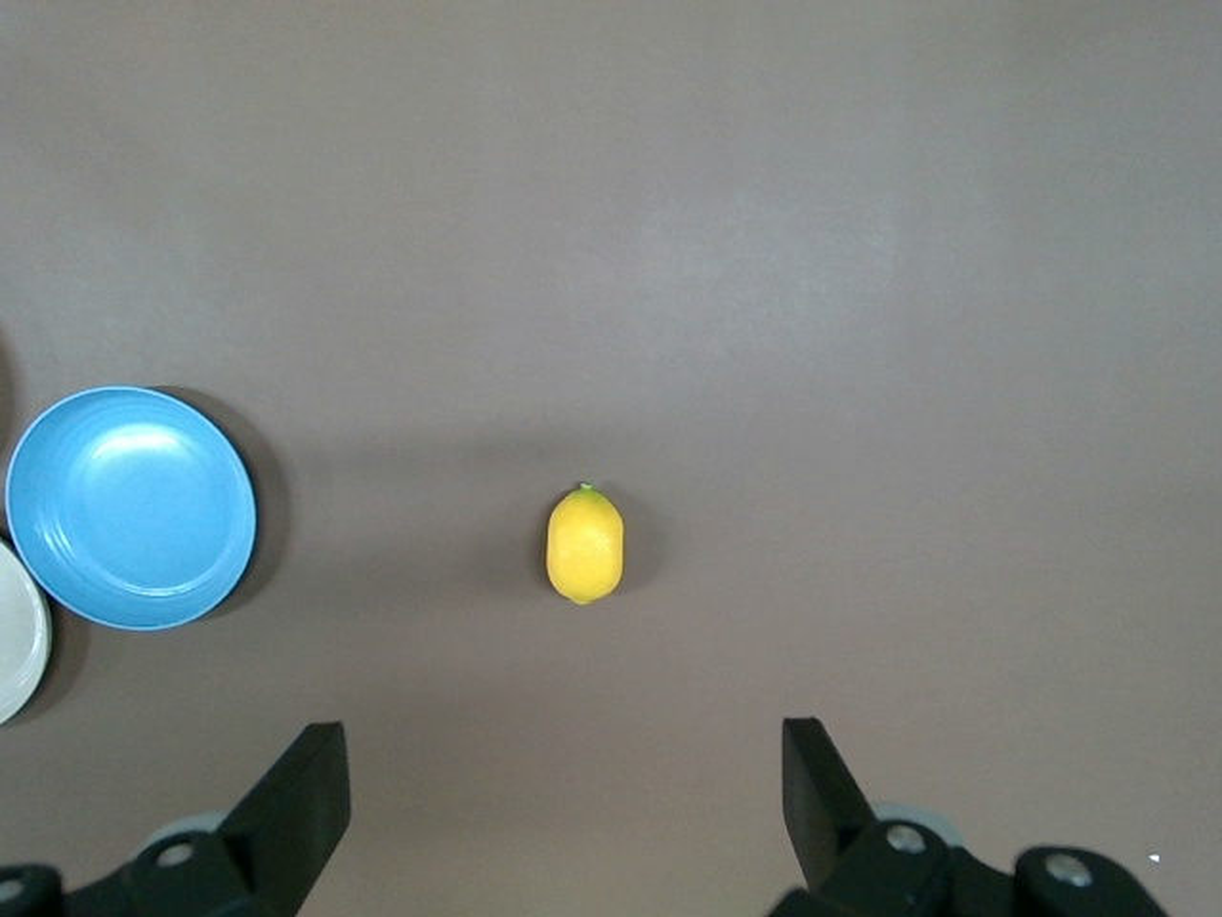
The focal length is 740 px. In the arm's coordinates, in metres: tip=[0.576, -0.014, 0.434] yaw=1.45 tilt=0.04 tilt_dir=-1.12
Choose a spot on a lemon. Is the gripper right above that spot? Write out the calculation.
Lemon: at (583, 526)
Going straight down, the gripper lands at: (614, 461)
Gap right in the image ≈ -0.022 m
Gap up in the image ≈ -0.041 m
Image right, in the arm's axes = (cos(yaw), sin(yaw)) = (cos(1.45), sin(1.45)) = (0.121, 0.993)
Image up, in the arm's axes = (-sin(yaw), cos(yaw)) = (-0.993, 0.121)
Move = gap right × image right + gap up × image up = -0.022 × (0.121, 0.993) + (-0.041) × (-0.993, 0.121) = (0.038, -0.027) m
Goal = tip + move = (0.576, -0.014) + (0.038, -0.027) = (0.614, -0.041) m
Length of the move = √(0.038² + (-0.027)²) = 0.047 m
Lined up (within 0.02 m)? 0.047 ≥ 0.02, so no
